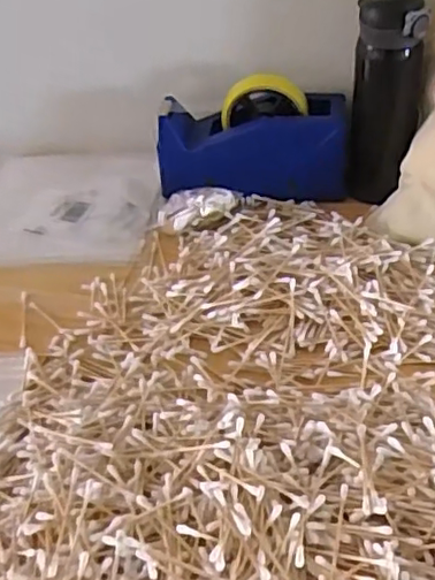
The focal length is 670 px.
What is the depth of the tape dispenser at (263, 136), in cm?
72.4
